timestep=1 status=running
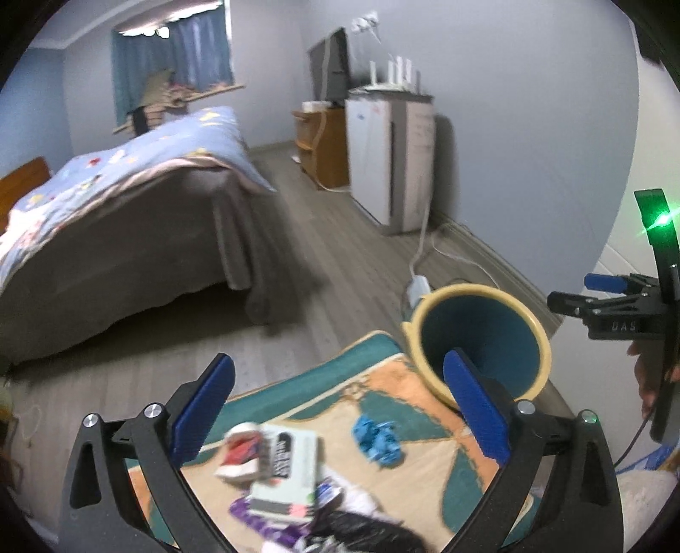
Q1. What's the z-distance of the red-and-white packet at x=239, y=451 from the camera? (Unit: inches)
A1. 10.0 in

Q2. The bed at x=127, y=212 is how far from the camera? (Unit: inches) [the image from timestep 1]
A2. 19.8 in

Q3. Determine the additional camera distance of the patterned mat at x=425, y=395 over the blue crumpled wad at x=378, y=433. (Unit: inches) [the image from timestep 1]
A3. 2.0 in

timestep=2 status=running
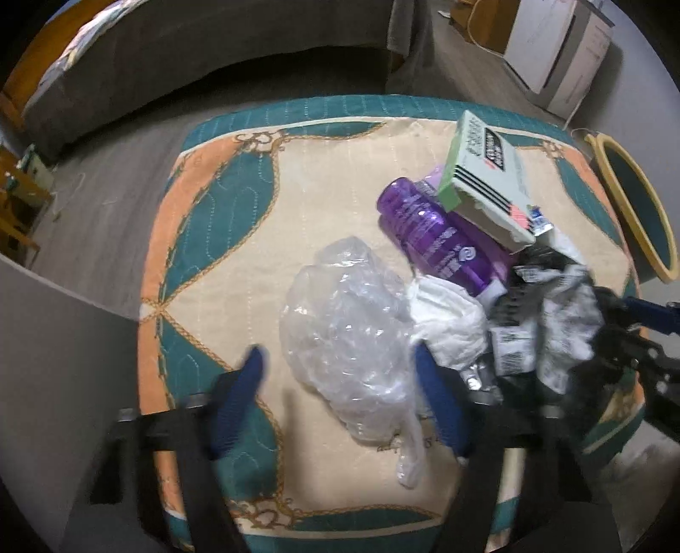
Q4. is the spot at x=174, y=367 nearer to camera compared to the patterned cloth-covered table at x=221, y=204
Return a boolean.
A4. true

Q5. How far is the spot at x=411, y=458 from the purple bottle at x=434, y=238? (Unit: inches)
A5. 5.4 in

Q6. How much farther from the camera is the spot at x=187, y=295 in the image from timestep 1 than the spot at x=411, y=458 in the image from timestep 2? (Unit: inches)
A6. 29.7 in

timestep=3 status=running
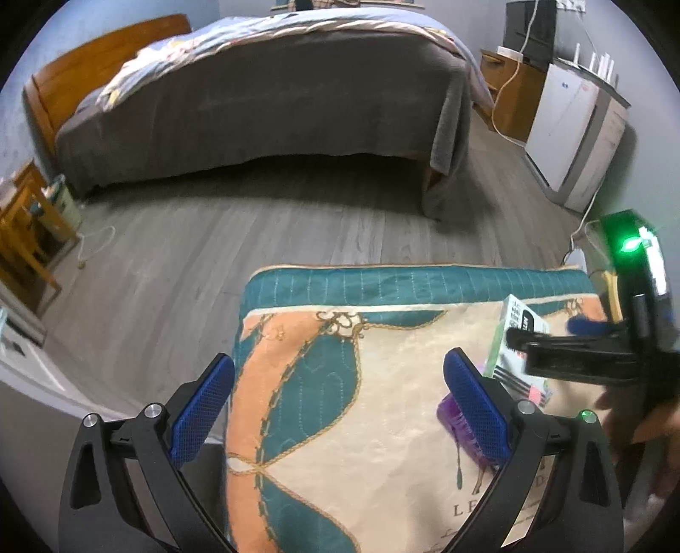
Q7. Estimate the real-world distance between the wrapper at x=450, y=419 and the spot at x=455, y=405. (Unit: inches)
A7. 0.7 in

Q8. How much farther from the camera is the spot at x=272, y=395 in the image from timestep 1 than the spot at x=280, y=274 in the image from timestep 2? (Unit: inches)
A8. 6.9 in

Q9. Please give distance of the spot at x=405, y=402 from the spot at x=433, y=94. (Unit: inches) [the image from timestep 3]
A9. 24.2 in

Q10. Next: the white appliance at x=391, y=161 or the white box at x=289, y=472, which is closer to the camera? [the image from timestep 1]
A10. the white box

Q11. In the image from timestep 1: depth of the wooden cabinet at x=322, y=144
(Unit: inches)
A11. 54.1 in

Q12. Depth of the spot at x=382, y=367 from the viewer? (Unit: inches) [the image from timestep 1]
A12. 14.8 in

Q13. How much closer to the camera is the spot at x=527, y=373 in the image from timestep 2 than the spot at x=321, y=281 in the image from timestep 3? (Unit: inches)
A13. 7.0 in

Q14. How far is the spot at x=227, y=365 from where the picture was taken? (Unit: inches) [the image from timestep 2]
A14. 6.0 in

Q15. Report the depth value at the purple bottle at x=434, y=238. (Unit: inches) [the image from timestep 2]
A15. 6.0 in

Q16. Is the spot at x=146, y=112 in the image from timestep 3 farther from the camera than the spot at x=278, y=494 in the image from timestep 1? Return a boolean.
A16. true

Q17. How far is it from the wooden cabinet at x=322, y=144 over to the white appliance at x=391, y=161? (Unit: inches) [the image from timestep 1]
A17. 25.8 in

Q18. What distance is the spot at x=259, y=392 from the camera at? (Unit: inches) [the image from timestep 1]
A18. 14.0 in

